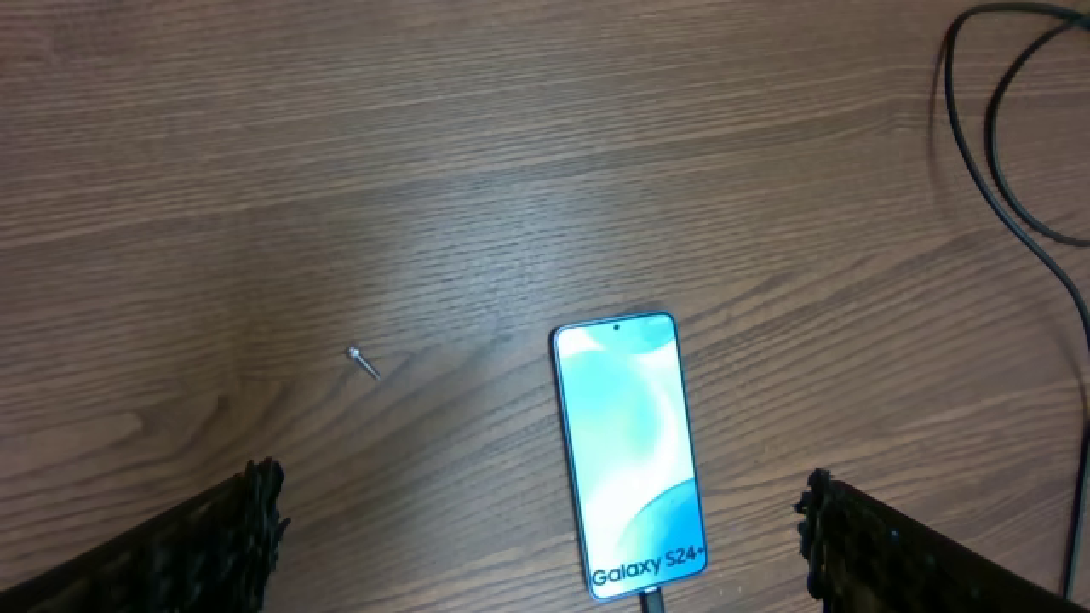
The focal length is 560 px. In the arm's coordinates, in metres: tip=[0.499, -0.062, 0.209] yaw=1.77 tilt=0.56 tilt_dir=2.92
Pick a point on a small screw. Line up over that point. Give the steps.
Small screw: pixel (353, 349)
Going straight down, the gripper lands at: (446, 388)
Gap right in the image ≈ -0.049 m
Gap up in the image ≈ 0.021 m
Image right, in the arm's axes = (cos(yaw), sin(yaw)) = (cos(1.77), sin(1.77)) = (-0.198, 0.980)
Image up, in the arm's axes = (-sin(yaw), cos(yaw)) = (-0.980, -0.198)
Move = gap right × image right + gap up × image up = -0.049 × (-0.198, 0.980) + 0.021 × (-0.980, -0.198) = (-0.011, -0.052) m
New position = tip + move = (0.499, -0.062) + (-0.011, -0.052) = (0.488, -0.114) m
Length of the move = √((-0.011)² + (-0.052)²) = 0.053 m
Lined up already (within 0.02 m)? 0.053 ≥ 0.02, so no
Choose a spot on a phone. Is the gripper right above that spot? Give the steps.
Phone: pixel (615, 355)
Going straight down, the gripper lands at: (446, 388)
Gap right in the image ≈ 0.094 m
Gap up in the image ≈ 0.019 m
Image right, in the arm's axes = (cos(yaw), sin(yaw)) = (cos(1.77), sin(1.77)) = (-0.198, 0.980)
Image up, in the arm's axes = (-sin(yaw), cos(yaw)) = (-0.980, -0.198)
Move = gap right × image right + gap up × image up = 0.094 × (-0.198, 0.980) + 0.019 × (-0.980, -0.198) = (-0.037, 0.088) m
New position = tip + move = (0.499, -0.062) + (-0.037, 0.088) = (0.462, 0.026) m
Length of the move = √((-0.037)² + 0.088²) = 0.095 m
Lined up (within 0.02 m)? 0.095 ≥ 0.02, so no
